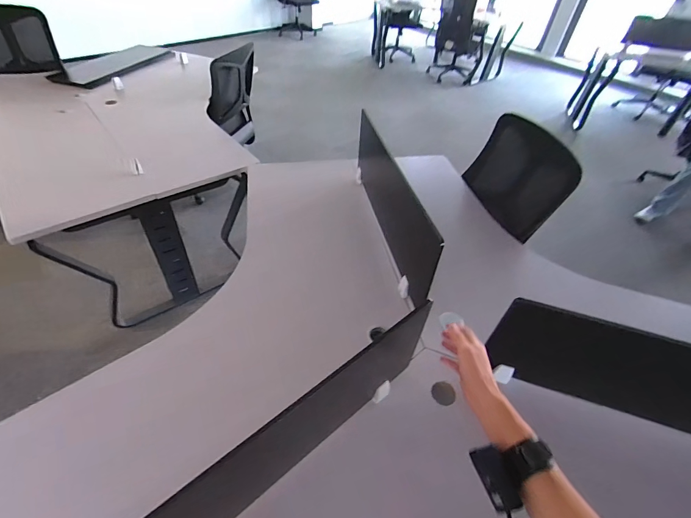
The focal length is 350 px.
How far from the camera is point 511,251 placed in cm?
137.7

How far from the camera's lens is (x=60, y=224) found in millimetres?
1220

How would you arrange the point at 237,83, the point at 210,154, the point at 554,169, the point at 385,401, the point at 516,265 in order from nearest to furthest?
the point at 385,401 → the point at 554,169 → the point at 516,265 → the point at 210,154 → the point at 237,83

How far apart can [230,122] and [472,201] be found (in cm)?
162.9

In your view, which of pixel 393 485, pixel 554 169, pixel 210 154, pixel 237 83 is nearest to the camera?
pixel 393 485

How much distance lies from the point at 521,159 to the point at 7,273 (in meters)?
2.666

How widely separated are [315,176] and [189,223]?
1.336m

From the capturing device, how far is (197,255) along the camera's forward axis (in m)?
2.105

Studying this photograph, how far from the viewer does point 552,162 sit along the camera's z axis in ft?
4.142

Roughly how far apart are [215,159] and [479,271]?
130.7cm

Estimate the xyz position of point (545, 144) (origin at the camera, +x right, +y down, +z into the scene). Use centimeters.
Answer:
(75.8, -43.4, 131.1)

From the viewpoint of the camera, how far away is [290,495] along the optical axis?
2.224 ft

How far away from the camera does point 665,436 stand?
78.9cm

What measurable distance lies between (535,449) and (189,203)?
2.513 meters

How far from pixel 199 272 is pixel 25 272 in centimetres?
101.1

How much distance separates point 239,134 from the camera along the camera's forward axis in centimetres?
243.4

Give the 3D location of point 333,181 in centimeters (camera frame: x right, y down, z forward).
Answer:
(-5.2, -34.0, 152.3)

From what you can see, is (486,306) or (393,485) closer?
(393,485)

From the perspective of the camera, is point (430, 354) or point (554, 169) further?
point (554, 169)

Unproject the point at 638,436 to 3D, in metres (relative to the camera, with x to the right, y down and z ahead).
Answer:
(0.706, 0.425, 0.833)

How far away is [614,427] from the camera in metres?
0.860

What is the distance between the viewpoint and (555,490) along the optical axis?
39.5 cm

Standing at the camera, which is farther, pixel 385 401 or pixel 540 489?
pixel 385 401
